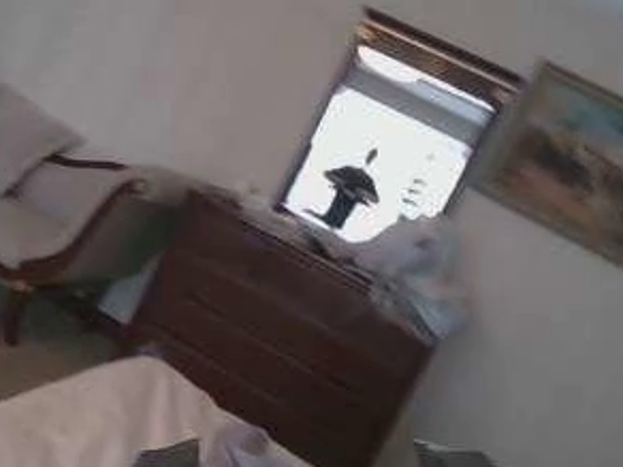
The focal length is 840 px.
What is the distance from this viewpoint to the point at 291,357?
10.716ft

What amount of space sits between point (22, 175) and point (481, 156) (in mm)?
2070

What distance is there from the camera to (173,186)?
3287 mm

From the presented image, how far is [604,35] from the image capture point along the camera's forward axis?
351.6cm

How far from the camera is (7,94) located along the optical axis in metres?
4.057

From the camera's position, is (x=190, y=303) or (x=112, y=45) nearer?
(x=190, y=303)

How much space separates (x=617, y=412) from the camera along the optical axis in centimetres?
346.5

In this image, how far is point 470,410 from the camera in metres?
3.588

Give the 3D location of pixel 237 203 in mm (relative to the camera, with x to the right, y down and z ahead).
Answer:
(-303, -119, 3425)

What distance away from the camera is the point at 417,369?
3157 millimetres

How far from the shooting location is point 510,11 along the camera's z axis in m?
3.599

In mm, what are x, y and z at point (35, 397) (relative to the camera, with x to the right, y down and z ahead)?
(-498, 297, 1470)

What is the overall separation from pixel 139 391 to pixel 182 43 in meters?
2.551

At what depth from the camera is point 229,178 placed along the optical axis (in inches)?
151.44

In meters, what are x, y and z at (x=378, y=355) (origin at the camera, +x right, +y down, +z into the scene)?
(0.254, 0.467, 3.189)

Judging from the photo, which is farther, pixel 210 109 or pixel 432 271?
pixel 210 109

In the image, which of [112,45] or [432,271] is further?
[112,45]

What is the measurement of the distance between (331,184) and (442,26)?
2.692 feet

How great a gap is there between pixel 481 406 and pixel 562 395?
1.097 ft

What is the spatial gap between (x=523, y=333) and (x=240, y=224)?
128.3cm

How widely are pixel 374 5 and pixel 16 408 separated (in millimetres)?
2788
